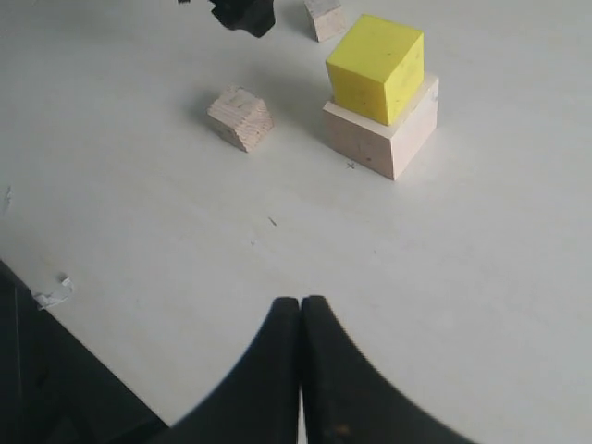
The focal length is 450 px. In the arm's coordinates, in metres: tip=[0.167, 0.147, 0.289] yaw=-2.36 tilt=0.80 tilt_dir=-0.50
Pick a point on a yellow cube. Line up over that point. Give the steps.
Yellow cube: at (375, 67)
Where the gripper would land: (385, 379)
Offset right in the picture ≈ 0.015 m (measured parallel to the ground, though from here the point appears left of the landing spot)
Offset up in the picture ≈ 0.236 m
Picture right, in the arm's axes = (cos(yaw), sin(yaw)) = (cos(-2.36), sin(-2.36)) = (-0.710, -0.704)
Picture up, in the arm's axes = (-sin(yaw), cos(yaw)) = (0.704, -0.710)
Move = offset right × picture right + offset up × picture up = 0.015 × (-0.710, -0.704) + 0.236 × (0.704, -0.710) = (0.155, -0.178) m
New position = tip + move = (0.167, 0.147) + (0.155, -0.178) = (0.322, -0.031) m
Length of the move = √(0.155² + (-0.178)²) = 0.236 m
Lined up to begin with (within 0.02 m)? 0.236 ≥ 0.02, so no
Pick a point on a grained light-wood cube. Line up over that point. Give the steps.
Grained light-wood cube: at (383, 148)
Where the gripper would land: (385, 379)
Offset right in the picture ≈ 0.015 m
Offset up in the picture ≈ 0.205 m
Picture right, in the arm's axes = (cos(yaw), sin(yaw)) = (cos(-2.36), sin(-2.36)) = (-0.710, -0.704)
Picture up, in the arm's axes = (-sin(yaw), cos(yaw)) = (0.704, -0.710)
Move = offset right × picture right + offset up × picture up = 0.015 × (-0.710, -0.704) + 0.205 × (0.704, -0.710) = (0.134, -0.156) m
New position = tip + move = (0.167, 0.147) + (0.134, -0.156) = (0.301, -0.009) m
Length of the move = √(0.134² + (-0.156)²) = 0.206 m
Lined up to begin with (within 0.02 m)? 0.206 ≥ 0.02, so no
